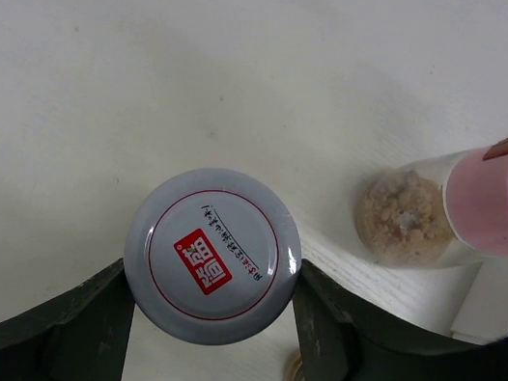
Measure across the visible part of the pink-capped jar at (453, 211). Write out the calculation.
Actual size ≈ 5.1 cm
Edge pixels: (446, 156), (461, 264)
Size in pixels = √((461 - 446)² + (264 - 156)²) = 109 px
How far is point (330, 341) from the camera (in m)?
0.09
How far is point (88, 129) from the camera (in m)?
0.22
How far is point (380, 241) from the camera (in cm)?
21.5
